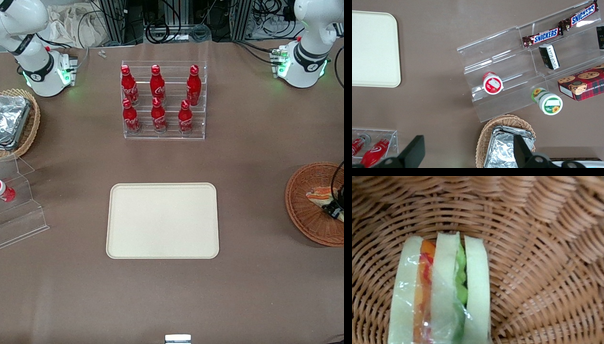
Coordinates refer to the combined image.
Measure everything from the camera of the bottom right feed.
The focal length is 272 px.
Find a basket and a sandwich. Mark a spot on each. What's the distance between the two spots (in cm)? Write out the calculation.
Basket: at (583, 275), depth ≈ 18.1 cm
Sandwich: at (439, 338), depth ≈ 12.9 cm
Gap in the image plane ≈ 9.3 cm
Depth gap = 18.1 − 12.9 = 5.2 cm
Distance = √(gap in the image plane² + depth gap²) = √(9.3² + 5.2²) = 10.7 cm
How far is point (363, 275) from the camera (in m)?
0.193
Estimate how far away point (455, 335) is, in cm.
13.1
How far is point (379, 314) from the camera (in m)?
0.201
